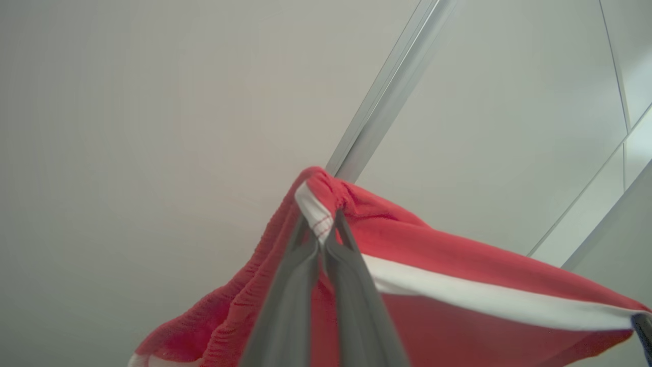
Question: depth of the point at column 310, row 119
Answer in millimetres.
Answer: Approximately 370 millimetres.

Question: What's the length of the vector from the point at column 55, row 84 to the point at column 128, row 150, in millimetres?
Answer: Approximately 85 millimetres.

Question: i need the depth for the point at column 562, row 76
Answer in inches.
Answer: Approximately 21.3 inches.

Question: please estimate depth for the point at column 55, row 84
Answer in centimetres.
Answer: Approximately 22.1 centimetres.

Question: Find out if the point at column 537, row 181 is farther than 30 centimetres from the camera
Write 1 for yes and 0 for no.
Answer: 1

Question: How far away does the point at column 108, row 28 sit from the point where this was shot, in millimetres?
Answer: Approximately 221 millimetres.

